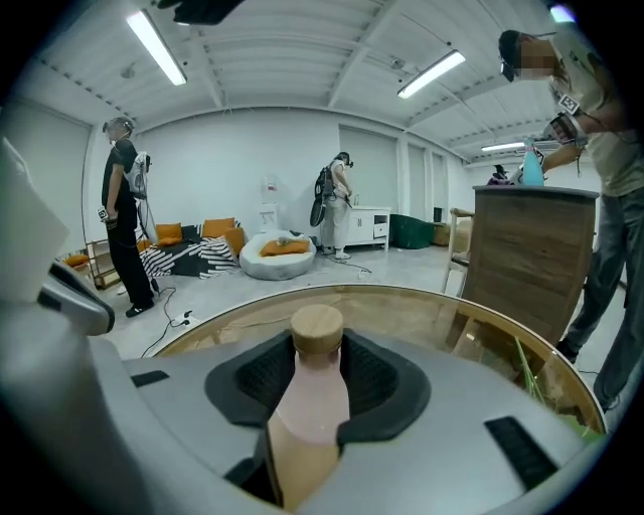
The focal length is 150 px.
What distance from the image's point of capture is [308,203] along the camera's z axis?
101.50 inches

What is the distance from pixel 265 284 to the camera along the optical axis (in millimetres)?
1445

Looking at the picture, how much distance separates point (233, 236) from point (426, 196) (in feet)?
14.562

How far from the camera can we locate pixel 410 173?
3086 mm

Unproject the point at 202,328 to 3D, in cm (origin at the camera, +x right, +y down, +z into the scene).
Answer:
(-19.9, 12.8, 20.7)

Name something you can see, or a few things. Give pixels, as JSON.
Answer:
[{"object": "wooden cabinet", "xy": [528, 251]}, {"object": "small container", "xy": [306, 403]}, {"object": "round table", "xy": [495, 317]}]

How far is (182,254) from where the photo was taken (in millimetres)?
1649

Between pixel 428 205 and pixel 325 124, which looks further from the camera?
pixel 428 205

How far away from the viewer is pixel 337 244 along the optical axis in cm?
226.5

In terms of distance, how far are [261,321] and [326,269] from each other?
1536 mm

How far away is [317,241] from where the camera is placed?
8.870 ft

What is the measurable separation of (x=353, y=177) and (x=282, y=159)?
1408 mm

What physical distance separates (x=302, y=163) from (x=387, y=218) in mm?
1794

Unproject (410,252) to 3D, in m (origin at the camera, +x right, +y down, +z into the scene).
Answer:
(1.638, -0.024, 2.472)

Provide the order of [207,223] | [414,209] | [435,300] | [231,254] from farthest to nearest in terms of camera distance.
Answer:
1. [414,209]
2. [207,223]
3. [231,254]
4. [435,300]

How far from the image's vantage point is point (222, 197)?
2186 mm

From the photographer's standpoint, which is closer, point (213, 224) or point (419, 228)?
point (213, 224)

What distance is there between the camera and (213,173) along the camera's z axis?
205.2cm
